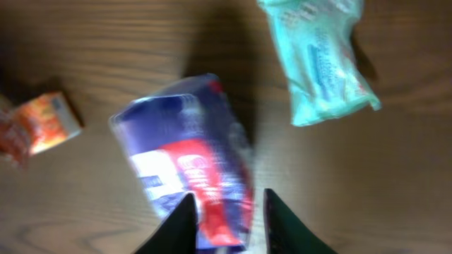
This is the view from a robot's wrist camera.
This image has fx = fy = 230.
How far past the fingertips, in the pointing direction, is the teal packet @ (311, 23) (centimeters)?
That'd be 12.7 cm.
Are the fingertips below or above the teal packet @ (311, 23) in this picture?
In the picture, the fingertips are below the teal packet @ (311, 23).
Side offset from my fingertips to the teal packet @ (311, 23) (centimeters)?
Approximately 6.9 cm right.
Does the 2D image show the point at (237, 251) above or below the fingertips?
The point at (237, 251) appears below the fingertips in the 2D image.
